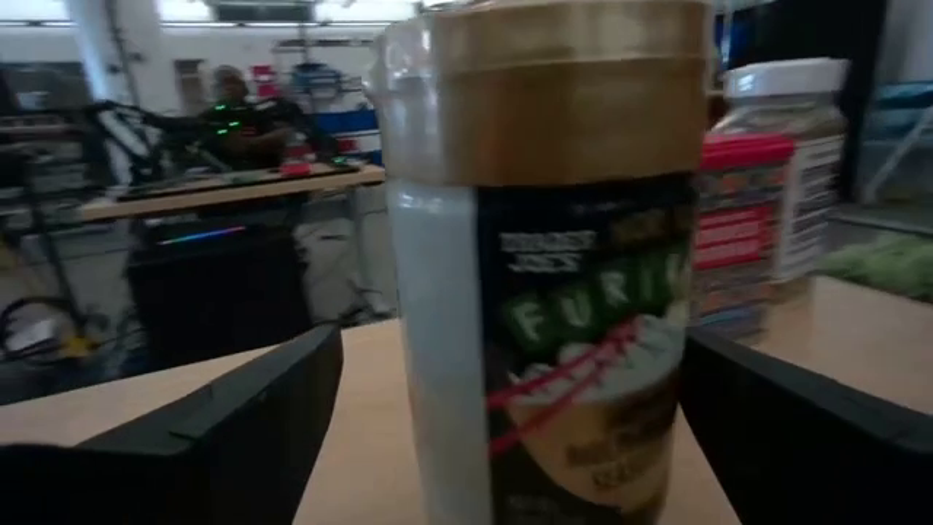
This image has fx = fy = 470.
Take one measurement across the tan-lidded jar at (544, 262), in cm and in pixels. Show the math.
Physical size ≈ 5.1 cm
Edges: (397, 262), (688, 262)
Size in pixels = 688 - 397 = 291 px
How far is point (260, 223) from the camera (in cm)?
207.7
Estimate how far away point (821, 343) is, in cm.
19.1
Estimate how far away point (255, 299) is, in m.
1.83
